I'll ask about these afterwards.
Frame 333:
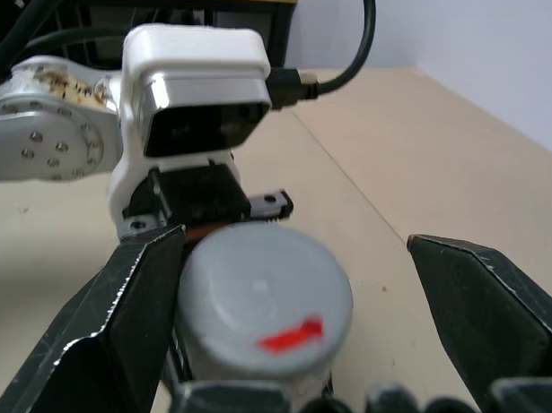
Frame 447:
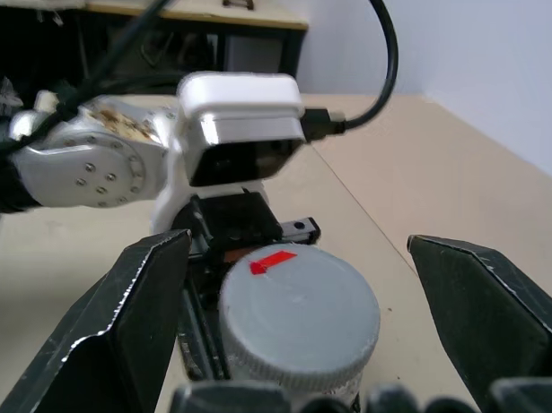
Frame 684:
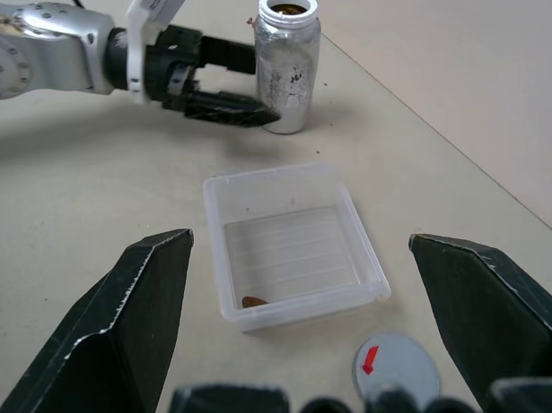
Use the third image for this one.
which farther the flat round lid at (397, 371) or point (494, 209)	point (494, 209)
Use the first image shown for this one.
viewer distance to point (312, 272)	0.10 metres
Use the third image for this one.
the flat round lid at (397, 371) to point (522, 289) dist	0.17 metres
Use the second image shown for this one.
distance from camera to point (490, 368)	0.07 metres
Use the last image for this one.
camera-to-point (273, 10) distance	0.28 metres
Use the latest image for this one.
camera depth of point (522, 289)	0.07 metres
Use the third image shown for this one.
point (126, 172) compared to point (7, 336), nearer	point (7, 336)
